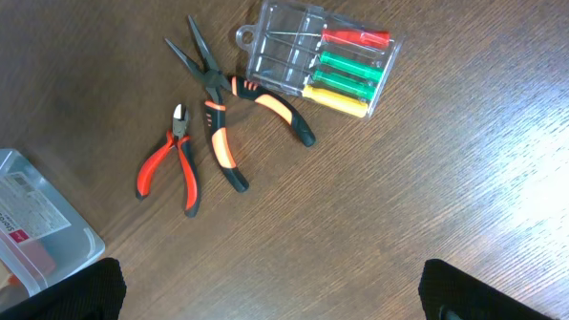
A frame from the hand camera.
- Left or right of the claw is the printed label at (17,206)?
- Left
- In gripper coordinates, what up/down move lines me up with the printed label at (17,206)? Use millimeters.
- 95 mm down
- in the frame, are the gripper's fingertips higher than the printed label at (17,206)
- No
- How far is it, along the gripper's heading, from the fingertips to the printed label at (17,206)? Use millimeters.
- 183 mm
